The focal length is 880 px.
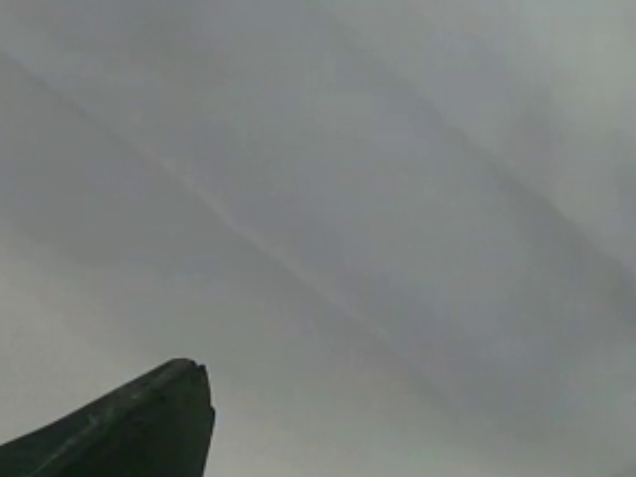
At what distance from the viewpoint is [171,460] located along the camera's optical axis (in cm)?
13.3

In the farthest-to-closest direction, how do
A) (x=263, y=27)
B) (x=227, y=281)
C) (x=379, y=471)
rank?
(x=379, y=471)
(x=227, y=281)
(x=263, y=27)

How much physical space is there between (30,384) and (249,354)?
0.181ft

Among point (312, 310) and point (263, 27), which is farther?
point (312, 310)

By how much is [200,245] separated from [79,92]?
0.119ft

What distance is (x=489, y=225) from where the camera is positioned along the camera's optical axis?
0.163 meters

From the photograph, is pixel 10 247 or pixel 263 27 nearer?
pixel 263 27

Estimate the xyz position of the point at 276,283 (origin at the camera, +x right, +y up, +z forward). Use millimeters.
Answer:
(-8, -9, 181)

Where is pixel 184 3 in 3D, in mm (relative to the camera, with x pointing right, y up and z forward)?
(-21, 39, 150)

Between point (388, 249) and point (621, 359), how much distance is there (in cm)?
5.4

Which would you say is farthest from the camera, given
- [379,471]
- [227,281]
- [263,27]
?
[379,471]

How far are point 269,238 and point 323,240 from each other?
0.011 m

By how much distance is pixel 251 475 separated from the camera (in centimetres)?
21.7

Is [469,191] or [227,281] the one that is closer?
[469,191]

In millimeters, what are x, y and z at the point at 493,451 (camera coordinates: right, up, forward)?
(41, -49, 197)

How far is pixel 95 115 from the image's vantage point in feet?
0.547

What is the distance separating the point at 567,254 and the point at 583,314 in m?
0.015

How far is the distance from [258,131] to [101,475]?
0.072 m

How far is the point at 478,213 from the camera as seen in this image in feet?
0.531

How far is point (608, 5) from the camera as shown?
0.135 metres

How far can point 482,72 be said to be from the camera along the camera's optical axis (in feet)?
0.477

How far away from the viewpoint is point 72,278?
192 millimetres

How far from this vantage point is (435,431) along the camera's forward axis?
19.6cm
